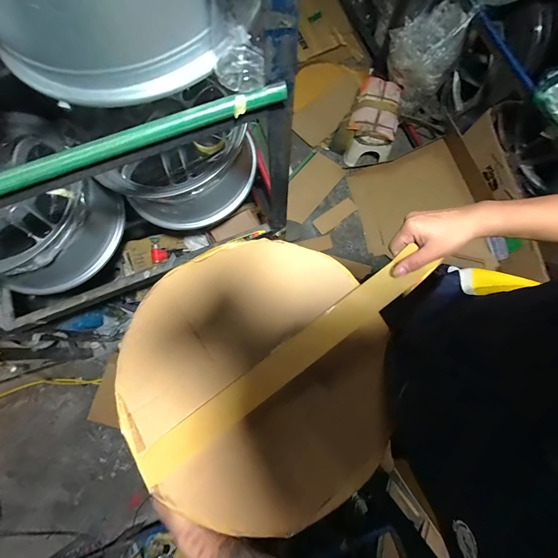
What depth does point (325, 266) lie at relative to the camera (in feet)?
1.558

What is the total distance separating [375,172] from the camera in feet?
5.488

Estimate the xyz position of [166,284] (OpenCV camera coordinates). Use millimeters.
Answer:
(-184, 9, 458)

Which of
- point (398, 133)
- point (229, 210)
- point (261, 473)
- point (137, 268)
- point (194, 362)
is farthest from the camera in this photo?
point (398, 133)

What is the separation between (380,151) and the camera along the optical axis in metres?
1.647

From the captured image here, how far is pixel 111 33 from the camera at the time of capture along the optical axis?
1.366ft

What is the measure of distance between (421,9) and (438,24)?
252 millimetres

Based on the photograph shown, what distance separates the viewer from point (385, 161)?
1.632 m

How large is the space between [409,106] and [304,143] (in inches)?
24.60

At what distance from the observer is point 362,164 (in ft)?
5.773

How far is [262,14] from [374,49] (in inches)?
88.80

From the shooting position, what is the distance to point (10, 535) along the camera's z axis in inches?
53.31

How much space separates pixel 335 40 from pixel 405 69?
0.995m

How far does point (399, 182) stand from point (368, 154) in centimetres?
26.3

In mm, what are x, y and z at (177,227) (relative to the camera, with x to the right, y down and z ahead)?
(-352, -179, 973)

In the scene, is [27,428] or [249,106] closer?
[249,106]

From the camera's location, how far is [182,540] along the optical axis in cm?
41.6

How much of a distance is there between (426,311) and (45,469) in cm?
191.3

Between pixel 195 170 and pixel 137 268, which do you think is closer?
pixel 195 170

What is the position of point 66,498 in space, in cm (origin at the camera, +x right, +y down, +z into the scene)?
(-103.9, 107.4, 137.6)

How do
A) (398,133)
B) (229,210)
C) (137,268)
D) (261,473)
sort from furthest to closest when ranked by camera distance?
(398,133) → (137,268) → (229,210) → (261,473)

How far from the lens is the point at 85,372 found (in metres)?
1.474
